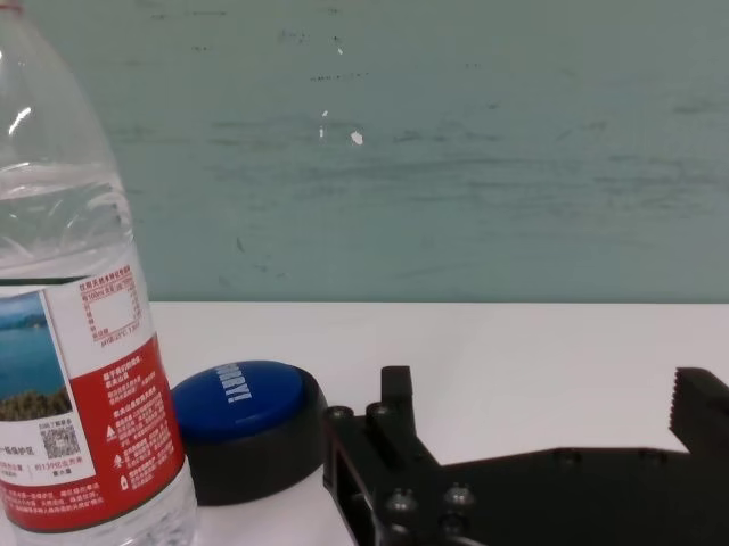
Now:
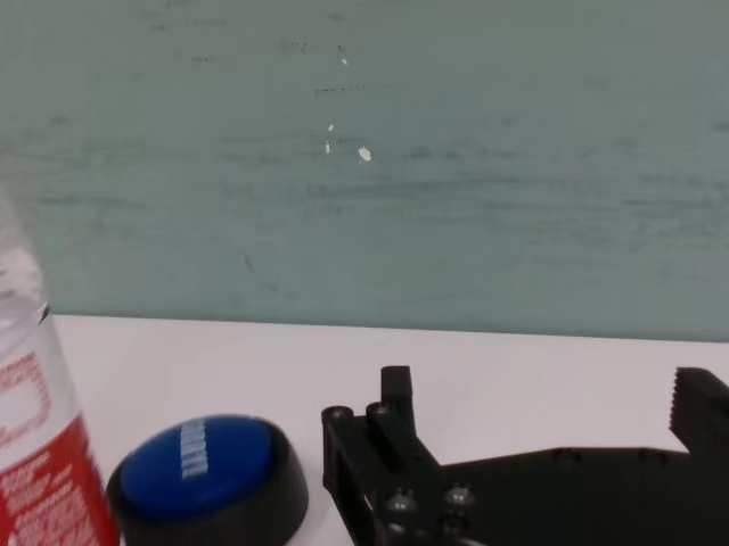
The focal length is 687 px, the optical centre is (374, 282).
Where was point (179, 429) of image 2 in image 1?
[214, 371]
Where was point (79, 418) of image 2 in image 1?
[155, 334]
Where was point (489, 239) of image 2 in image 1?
[471, 216]
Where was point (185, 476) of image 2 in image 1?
[231, 401]
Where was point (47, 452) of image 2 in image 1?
[137, 356]
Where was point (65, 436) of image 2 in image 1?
[150, 346]
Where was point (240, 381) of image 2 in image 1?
[242, 349]
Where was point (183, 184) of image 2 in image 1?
[177, 169]
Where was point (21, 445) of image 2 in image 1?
[119, 346]
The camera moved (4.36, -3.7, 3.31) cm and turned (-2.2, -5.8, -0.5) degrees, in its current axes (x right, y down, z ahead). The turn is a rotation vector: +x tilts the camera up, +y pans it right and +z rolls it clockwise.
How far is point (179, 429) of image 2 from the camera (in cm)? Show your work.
In image 1: (214, 371)
Lens distortion: small
With the camera's turn undone = (214, 371) rotated by (2.2, 5.8, 0.5) degrees = (286, 342)
Parallax in x = 286 − 179 = 107 px
Pixels from centre = 286 − 374 = -88 px
Depth = (focal length × move right − pixels from centre × move ahead) / parallax = (687 × 4.36 − (-88) × 3.31) / 107 = (2995.32 − (-291.28)) / 107 = 3286.6 / 107 = 30.7 cm
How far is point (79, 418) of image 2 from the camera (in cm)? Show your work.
In image 1: (155, 334)
Lens distortion: small
With the camera's turn undone = (155, 334) rotated by (2.2, 5.8, 0.5) degrees = (230, 305)
Parallax in x = 230 − 79 = 151 px
Pixels from centre = 230 − 374 = -144 px
Depth = (focal length × move right − pixels from centre × move ahead) / parallax = (687 × 4.36 − (-144) × 3.31) / 151 = (2995.32 − (-476.64)) / 151 = 3471.96 / 151 = 23.0 cm
